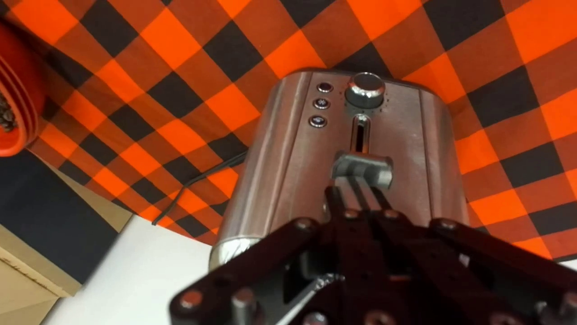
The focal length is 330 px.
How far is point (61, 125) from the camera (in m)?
0.392
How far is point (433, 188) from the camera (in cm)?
19.2
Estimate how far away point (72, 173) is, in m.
0.453
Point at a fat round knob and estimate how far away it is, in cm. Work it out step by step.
Location: (365, 90)
Endpoints: (346, 88), (384, 93)
Size in the image = √((384 − 346)² + (93 − 88)²) = 38 px
Real size ≈ 2.6 cm
Distance = focal length × real size ÷ size in the image = 330 × 2.6 ÷ 38 = 22.6 cm
